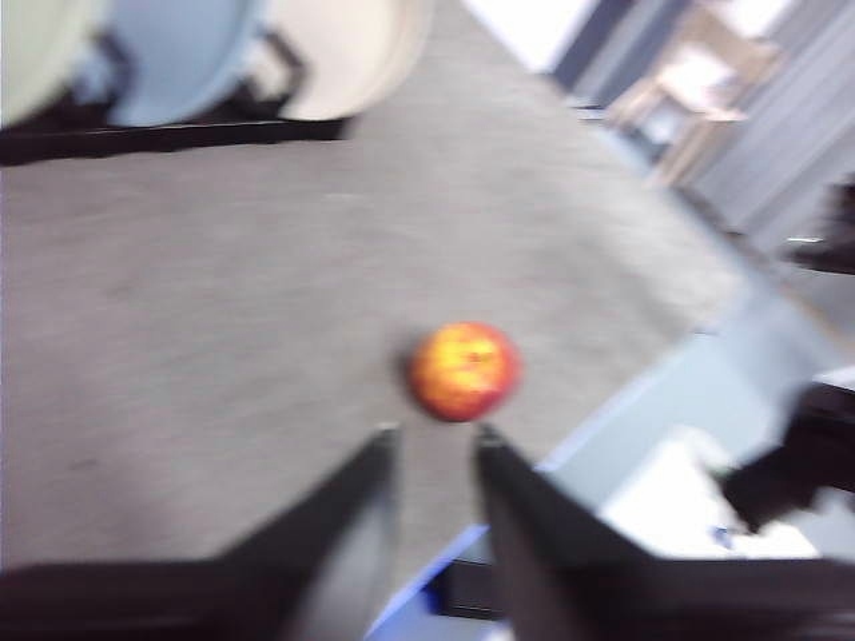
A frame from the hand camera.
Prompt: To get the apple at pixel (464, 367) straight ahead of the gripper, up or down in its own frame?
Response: down

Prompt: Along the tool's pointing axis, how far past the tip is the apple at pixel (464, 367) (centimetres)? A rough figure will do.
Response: 26

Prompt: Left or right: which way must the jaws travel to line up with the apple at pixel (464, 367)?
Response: right

